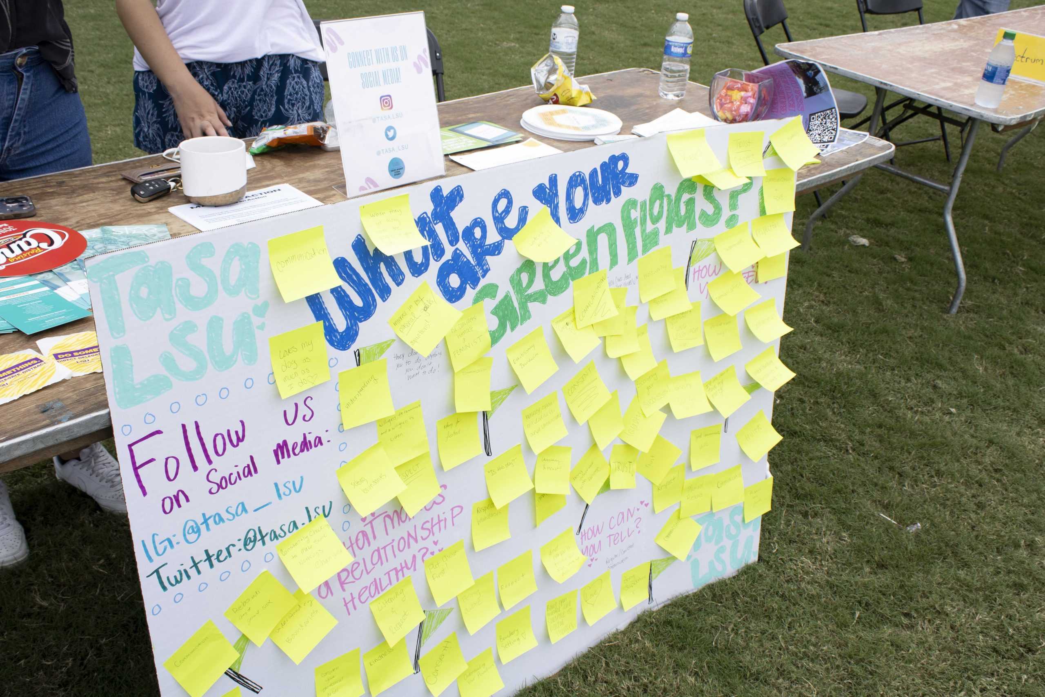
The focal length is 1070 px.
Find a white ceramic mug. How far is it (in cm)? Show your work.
Pixel: (211, 169)
Endpoints: (172, 148), (245, 191)
Apparent size = sqrt((245 - 172)**2 + (191 - 148)**2) = 85 px
Physical size ~ 12.6 cm
Distance from the camera = focal length * physical size / apparent size = 1070 * 12.6 / 85 = 158.6 cm
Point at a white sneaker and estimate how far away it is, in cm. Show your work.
Pixel: (95, 477)
Endpoints: (55, 457), (127, 505)
Apparent size = sqrt((127 - 55)**2 + (505 - 457)**2) = 87 px
Physical size ~ 16.9 cm
Distance from the camera = focal length * physical size / apparent size = 1070 * 16.9 / 87 = 207.9 cm
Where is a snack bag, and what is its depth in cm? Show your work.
Pixel: (558, 84)
Endpoints: (533, 65), (588, 103)
Apparent size = sqrt((588 - 533)**2 + (103 - 65)**2) = 67 px
Physical size ~ 12.7 cm
Distance from the camera = focal length * physical size / apparent size = 1070 * 12.7 / 67 = 202.8 cm
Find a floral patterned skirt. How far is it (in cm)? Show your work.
Pixel: (234, 94)
Endpoints: (134, 115), (322, 81)
Apparent size = sqrt((322 - 134)**2 + (115 - 81)**2) = 191 px
Physical size ~ 35.7 cm
Distance from the camera = focal length * physical size / apparent size = 1070 * 35.7 / 191 = 200.0 cm
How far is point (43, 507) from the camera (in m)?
2.114
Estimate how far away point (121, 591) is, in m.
1.964
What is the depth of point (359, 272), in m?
1.403
